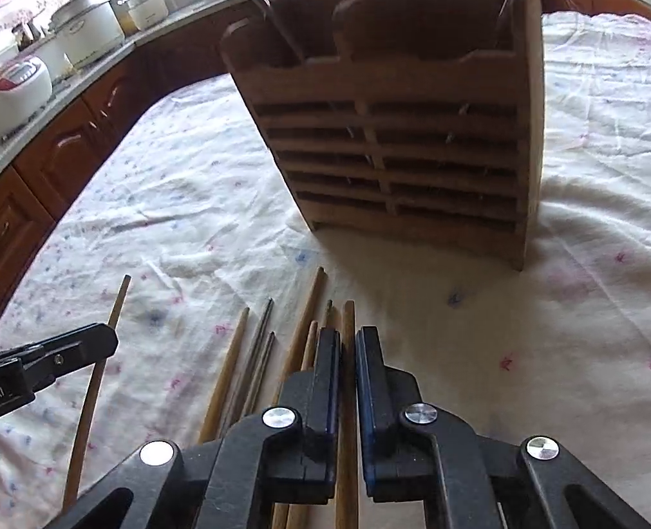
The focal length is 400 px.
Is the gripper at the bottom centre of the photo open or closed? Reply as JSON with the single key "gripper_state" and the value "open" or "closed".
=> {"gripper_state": "closed"}
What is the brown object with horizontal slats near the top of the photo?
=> It looks like a wooden rack or holder with slatted sides.
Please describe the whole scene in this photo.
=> A black robot gripper reaches over a table covered with a pale, wrinkled cloth with small red and blue marks. Several thin wooden sticks, like chopsticks, are near the gripper, and a slatted wooden holder stands further back. Behind the table on the left are reddish-brown cabinets and a counter with white appliances on it.
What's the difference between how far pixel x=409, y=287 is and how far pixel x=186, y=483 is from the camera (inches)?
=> 5.0 in.
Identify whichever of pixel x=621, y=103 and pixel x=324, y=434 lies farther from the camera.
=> Pixel x=621, y=103.
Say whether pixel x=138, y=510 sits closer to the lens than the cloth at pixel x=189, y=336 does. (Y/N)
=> Y.
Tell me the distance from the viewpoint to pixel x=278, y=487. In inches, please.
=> 2.7 in.
